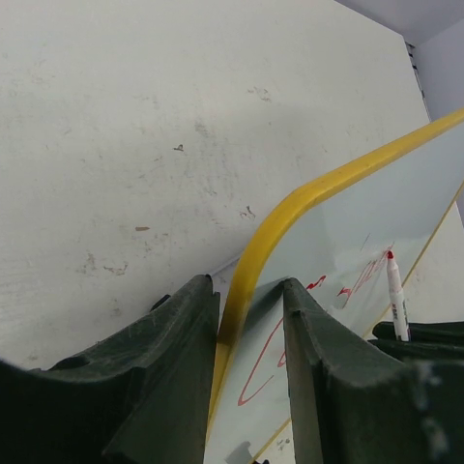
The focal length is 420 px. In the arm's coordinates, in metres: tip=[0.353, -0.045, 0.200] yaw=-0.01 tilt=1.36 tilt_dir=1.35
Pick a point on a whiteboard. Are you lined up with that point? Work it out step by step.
Whiteboard: pixel (370, 210)
Spot straight below the gripper: (59, 339)
Offset right in the picture ~ 0.054 m
Offset up in the picture ~ 0.041 m
Picture right, in the arm's axes = (cos(yaw), sin(yaw)) = (cos(-0.01), sin(-0.01)) = (1.000, -0.010)
Picture up, in the arm's axes = (-sin(yaw), cos(yaw)) = (0.010, 1.000)
Move = offset right * picture right + offset up * picture up = 0.054 * (1.000, -0.010) + 0.041 * (0.010, 1.000) = (0.054, 0.040) m
Target = tip + move = (0.353, -0.045) + (0.054, 0.040) = (0.407, -0.005) m
Distance to move = sqrt(0.054**2 + 0.040**2) = 0.067 m
Lined up (within 0.02 m)? 0.067 >= 0.02, so no
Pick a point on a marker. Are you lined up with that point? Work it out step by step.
Marker: pixel (392, 273)
Spot straight below the gripper: (59, 339)
Offset right in the picture ~ 0.164 m
Offset up in the picture ~ 0.048 m
Picture right, in the arm's axes = (cos(yaw), sin(yaw)) = (cos(-0.01), sin(-0.01)) = (1.000, -0.010)
Picture up, in the arm's axes = (-sin(yaw), cos(yaw)) = (0.010, 1.000)
Move = offset right * picture right + offset up * picture up = 0.164 * (1.000, -0.010) + 0.048 * (0.010, 1.000) = (0.164, 0.046) m
Target = tip + move = (0.353, -0.045) + (0.164, 0.046) = (0.517, 0.001) m
Distance to move = sqrt(0.164**2 + 0.046**2) = 0.170 m
Lined up (within 0.02 m)? 0.170 >= 0.02, so no
